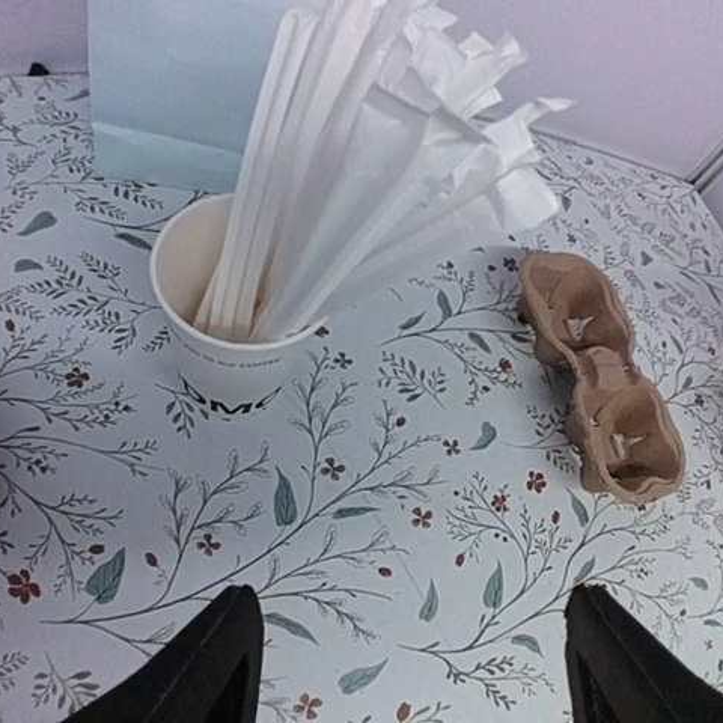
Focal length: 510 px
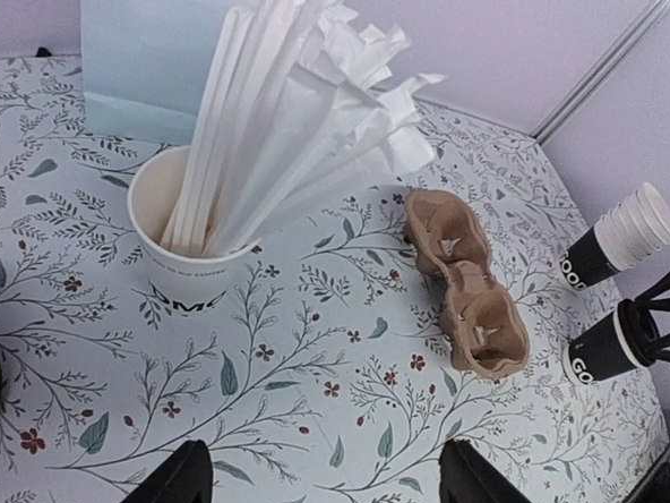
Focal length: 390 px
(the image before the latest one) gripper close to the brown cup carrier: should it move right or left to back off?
Left.

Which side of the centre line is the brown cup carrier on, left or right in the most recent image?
Right.

